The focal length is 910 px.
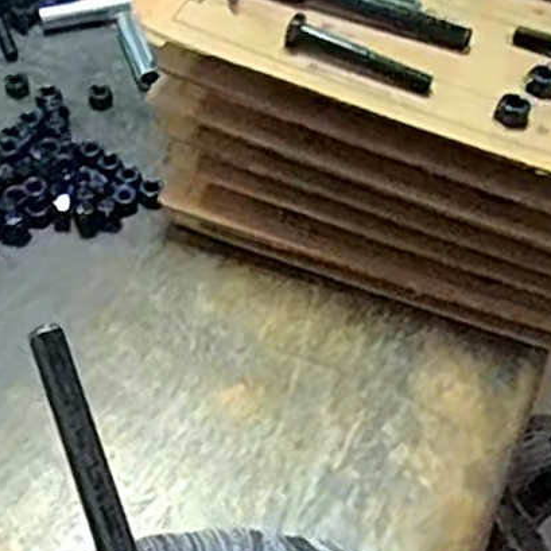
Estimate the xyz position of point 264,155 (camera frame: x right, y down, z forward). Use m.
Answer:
(-0.006, -0.064, 0.482)

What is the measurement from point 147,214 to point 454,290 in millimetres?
183

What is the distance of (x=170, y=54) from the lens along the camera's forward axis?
46.1 cm

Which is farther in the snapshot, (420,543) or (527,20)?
(527,20)

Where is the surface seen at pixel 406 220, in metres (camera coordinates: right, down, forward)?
(0.068, -0.029, 0.481)

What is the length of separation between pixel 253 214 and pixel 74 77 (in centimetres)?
19.7

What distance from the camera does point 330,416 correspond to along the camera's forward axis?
0.47 m

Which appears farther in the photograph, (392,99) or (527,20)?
(527,20)

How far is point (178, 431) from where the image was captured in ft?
1.49

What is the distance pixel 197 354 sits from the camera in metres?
0.48

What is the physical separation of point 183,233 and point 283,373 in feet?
0.37

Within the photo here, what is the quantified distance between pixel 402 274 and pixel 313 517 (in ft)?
0.47

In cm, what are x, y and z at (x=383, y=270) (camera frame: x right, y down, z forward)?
(5.9, -0.3, 50.3)

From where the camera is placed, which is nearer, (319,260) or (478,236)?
(478,236)

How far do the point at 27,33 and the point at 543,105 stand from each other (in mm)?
374

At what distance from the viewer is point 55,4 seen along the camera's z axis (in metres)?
0.65

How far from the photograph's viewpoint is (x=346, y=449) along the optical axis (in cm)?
45.6

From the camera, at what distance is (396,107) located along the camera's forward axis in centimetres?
43.7

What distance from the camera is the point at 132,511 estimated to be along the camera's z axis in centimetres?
42.5

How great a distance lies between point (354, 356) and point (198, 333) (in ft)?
0.28

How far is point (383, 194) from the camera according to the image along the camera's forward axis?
474 mm
